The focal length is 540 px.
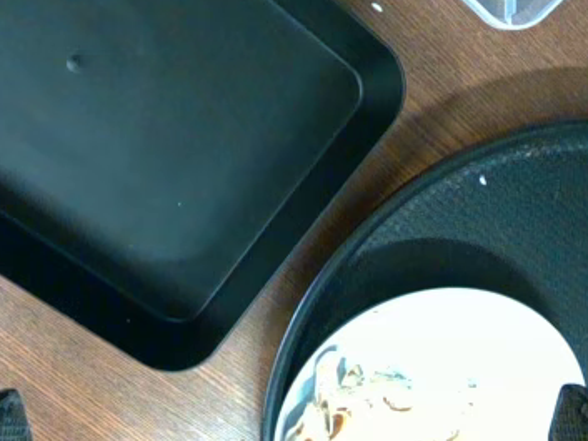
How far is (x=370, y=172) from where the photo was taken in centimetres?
29.6

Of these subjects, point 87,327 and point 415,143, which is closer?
point 87,327

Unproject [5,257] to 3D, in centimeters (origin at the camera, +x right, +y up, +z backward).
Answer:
(-14.0, -1.8, -26.2)

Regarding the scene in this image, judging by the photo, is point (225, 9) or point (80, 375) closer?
point (225, 9)

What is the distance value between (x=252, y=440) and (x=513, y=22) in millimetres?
276

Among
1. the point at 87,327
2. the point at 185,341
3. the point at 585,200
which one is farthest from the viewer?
the point at 585,200

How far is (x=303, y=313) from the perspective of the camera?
0.941 ft

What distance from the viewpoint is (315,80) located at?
0.281 metres

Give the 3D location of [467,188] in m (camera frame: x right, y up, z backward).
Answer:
(0.097, 0.018, -0.302)

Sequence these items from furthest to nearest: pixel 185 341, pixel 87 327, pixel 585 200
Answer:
pixel 585 200
pixel 185 341
pixel 87 327

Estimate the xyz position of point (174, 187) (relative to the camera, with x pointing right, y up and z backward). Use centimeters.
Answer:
(-6.2, 1.7, -28.3)

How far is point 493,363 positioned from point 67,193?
258mm

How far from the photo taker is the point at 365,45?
0.872 ft

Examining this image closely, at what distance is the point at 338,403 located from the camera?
303mm

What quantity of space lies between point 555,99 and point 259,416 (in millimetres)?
248

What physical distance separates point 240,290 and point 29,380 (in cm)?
12.8

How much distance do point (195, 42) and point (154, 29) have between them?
0.069ft

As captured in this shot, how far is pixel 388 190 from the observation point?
0.300 metres

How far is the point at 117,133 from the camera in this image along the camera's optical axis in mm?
274

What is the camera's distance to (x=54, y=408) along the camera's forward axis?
301mm

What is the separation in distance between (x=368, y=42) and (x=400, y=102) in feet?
0.108

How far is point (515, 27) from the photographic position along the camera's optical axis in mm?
284
